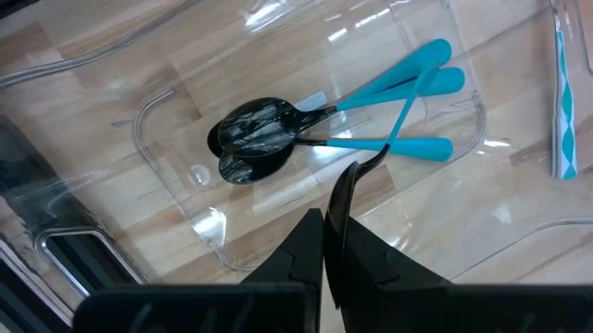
Of the point at column 86, row 77 and the point at column 441, row 235, which lies nearer to the camera? Answer: Closer: the point at column 86, row 77
So how far away from us is the point at column 231, row 257 in this picture? Answer: It's roughly 226 millimetres from the lens.
Estimate the depth separation of the point at column 446, row 242 relative to the point at column 310, row 277. Answer: Close to 192 millimetres.
Can you measure the point at column 522, row 225 to the point at column 231, row 257? Answer: My estimate is 248 millimetres.
